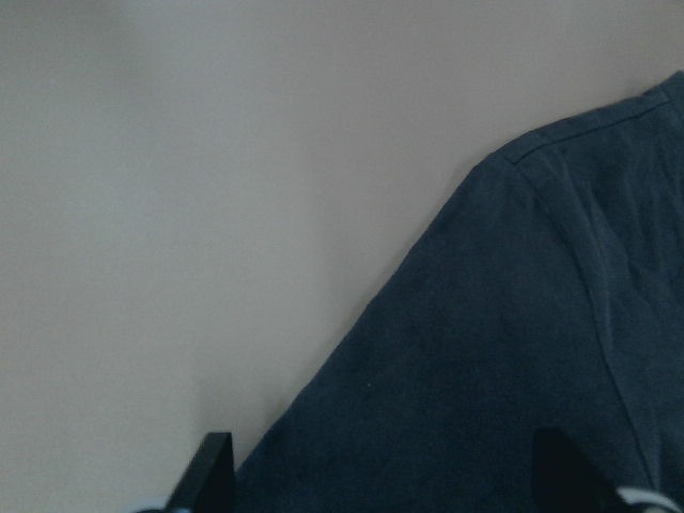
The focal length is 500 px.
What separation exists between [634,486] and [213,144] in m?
0.259

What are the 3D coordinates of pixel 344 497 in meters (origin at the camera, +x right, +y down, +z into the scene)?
(0.001, 0.093, 0.195)

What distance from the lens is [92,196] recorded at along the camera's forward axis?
24.2 cm

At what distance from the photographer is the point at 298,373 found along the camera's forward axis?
22.1cm

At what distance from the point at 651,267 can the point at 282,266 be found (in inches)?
8.00

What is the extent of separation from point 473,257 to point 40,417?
206mm

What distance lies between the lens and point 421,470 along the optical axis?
203mm

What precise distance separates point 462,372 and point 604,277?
99 mm

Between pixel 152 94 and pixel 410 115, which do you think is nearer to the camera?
pixel 152 94

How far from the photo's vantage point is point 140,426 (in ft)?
0.651

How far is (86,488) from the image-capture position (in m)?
0.185

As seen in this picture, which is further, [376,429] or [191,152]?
[191,152]

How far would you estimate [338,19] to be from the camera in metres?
0.328

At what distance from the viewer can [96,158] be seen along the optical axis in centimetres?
25.1

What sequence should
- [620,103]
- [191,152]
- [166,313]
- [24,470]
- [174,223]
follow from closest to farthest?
[24,470] → [166,313] → [174,223] → [191,152] → [620,103]

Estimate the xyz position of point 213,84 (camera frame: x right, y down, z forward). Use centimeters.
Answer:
(-7.4, -10.0, 28.6)

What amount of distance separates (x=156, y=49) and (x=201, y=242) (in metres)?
0.129

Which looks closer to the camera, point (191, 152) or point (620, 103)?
point (191, 152)

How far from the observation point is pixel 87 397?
20.1cm

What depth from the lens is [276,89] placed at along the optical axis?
293mm

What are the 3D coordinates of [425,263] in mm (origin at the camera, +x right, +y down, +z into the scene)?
(42, 2, 252)

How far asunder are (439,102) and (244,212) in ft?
0.484

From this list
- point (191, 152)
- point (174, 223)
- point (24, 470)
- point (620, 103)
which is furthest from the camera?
point (620, 103)
